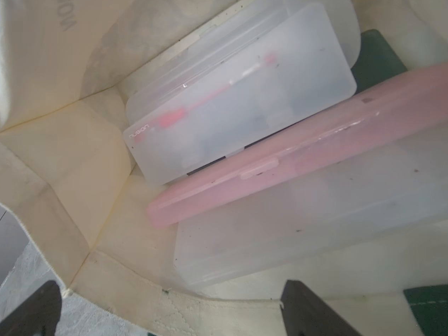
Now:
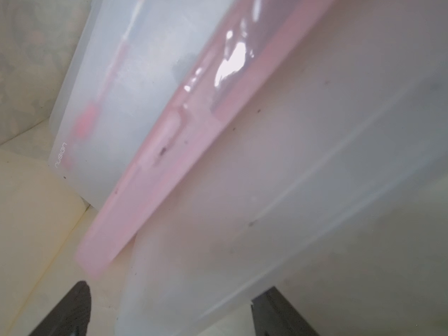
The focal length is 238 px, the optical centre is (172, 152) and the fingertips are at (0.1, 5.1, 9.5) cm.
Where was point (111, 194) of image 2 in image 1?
[205, 182]
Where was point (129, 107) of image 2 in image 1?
[205, 122]
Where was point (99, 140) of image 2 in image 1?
[173, 134]
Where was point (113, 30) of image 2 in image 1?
[225, 74]
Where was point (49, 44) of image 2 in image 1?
[148, 39]
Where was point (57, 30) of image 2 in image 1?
[160, 33]
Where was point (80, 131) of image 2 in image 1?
[161, 121]
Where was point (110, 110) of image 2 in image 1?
[191, 118]
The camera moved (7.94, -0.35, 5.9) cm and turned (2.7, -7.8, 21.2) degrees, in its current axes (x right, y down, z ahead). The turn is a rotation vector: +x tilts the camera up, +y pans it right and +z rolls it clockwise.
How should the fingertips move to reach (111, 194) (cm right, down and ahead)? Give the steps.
In image 1: (205, 182)
Lens distortion: small
Corrected for the turn = (205, 182) rotated by (-2.7, 7.8, -21.2) degrees = (250, 174)
Shift in x = 250 - 111 = 139 px
Pixels from centre = 250 - 172 = 78 px
Depth = (focal length · move right - pixels from centre · move ahead) / shift = (238 · 7.94 - 78 · 5.9) / 139 = (1889.72 - 460.2) / 139 = 1429.52 / 139 = 10.3 cm
Right of the camera = (x - centre x) · depth / focal length = (111 - 172) · 10.3 / 238 = -2.6 cm
Down from the camera = (y - centre y) · depth / focal length = (194 - 152) · 10.3 / 238 = 1.8 cm
Offset = (right, down, depth) - fingertips = (-2.6, 1.8, 10.3) - (0.1, 5.1, 9.5) = (-2.7, -3.3, 0.8) cm
Between the fingers? no
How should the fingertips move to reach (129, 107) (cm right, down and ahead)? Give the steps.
In image 1: (205, 122)
Lens distortion: small
Corrected for the turn = (205, 122) rotated by (-2.7, 7.8, -21.2) degrees = (226, 116)
Shift in x = 226 - 129 = 97 px
Pixels from centre = 226 - 172 = 54 px
Depth = (focal length · move right - pixels from centre · move ahead) / shift = (238 · 7.94 - 54 · 5.9) / 97 = (1889.72 - 318.6) / 97 = 1571.12 / 97 = 16.2 cm
Right of the camera ≈ -2.9 cm
Down from the camera ≈ -2.9 cm
Offset = (right, down, depth) - fingertips = (-2.9, -2.9, 16.2) - (0.1, 5.1, 9.5) = (-3.0, -8.0, 6.7) cm
Between the fingers? no
